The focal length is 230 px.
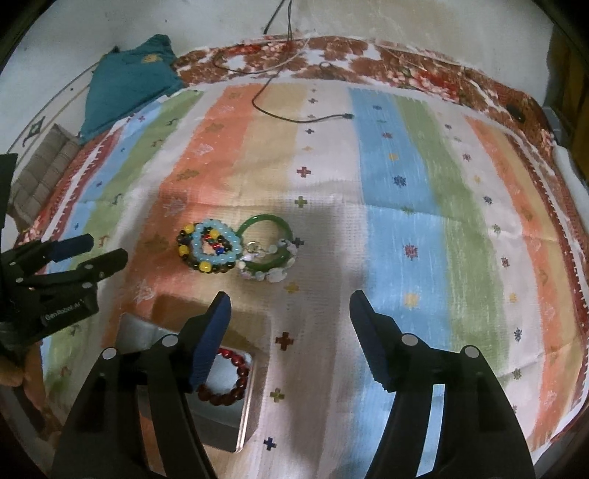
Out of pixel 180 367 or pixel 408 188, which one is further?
pixel 408 188

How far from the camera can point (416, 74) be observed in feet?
1.639

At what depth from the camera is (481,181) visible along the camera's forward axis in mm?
309

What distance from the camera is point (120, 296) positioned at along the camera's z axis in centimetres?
23.1

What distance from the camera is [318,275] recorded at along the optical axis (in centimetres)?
24.7

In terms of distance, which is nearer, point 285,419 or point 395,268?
point 285,419

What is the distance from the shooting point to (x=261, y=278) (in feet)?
0.812

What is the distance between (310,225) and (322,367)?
16.4 centimetres

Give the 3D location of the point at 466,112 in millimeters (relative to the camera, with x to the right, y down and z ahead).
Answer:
(502, -375, 434)

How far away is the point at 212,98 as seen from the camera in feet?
1.524

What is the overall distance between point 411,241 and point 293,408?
231mm

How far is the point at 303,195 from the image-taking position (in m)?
0.297

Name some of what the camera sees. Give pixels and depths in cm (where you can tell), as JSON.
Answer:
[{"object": "striped woven cloth", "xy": [397, 229], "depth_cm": 26.3}, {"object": "floral-print bedcover", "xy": [369, 55], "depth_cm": 53.2}, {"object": "teal garment", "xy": [129, 81]}, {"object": "stained plaster wall", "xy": [404, 18]}]

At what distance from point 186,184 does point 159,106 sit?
387mm

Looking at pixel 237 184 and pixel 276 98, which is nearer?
pixel 237 184

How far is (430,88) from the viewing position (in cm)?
48.4

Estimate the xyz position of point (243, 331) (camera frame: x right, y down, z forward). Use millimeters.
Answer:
(-53, 95, 222)

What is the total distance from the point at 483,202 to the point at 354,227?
0.259m
